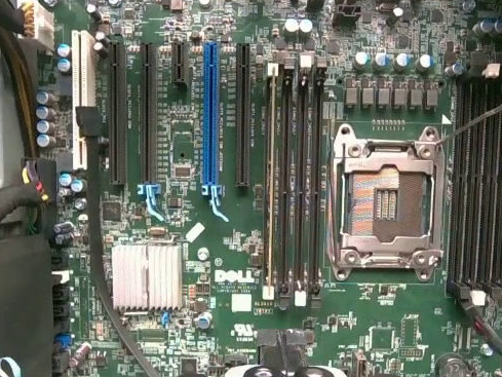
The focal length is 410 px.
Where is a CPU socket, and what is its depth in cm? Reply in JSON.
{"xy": [386, 182], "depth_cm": 26.2}
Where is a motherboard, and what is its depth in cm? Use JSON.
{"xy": [285, 190], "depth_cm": 26.3}
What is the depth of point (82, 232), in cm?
26.9
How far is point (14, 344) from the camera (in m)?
0.209
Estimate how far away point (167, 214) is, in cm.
26.8
